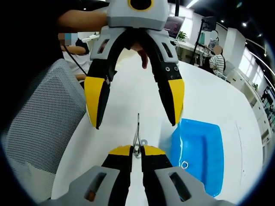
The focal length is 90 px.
I'd like the distance from the camera to the spot at pixel [166, 71]. Tell me briefly.
Roughly 9.0 centimetres.
I'd like the distance from the camera to the spot at pixel [196, 77]. Tell me briefly.
Roughly 40.5 centimetres.
I'd like the distance from the camera to the spot at pixel [82, 62]. Tell me briefly.
Roughly 62.2 centimetres.
I'd like the distance from the camera to the spot at pixel [192, 106]. Tell me briefly.
Roughly 25.8 centimetres.
I'd like the distance from the camera to the spot at pixel [110, 33]. Tell me briefly.
Roughly 8.6 centimetres.
I'd like the distance from the camera to the spot at pixel [176, 151]. Tell me briefly.
Roughly 13.7 centimetres.
What depth does the camera see the spot at pixel [153, 39] at? Tell me briefly.
Maybe 9.4 centimetres.
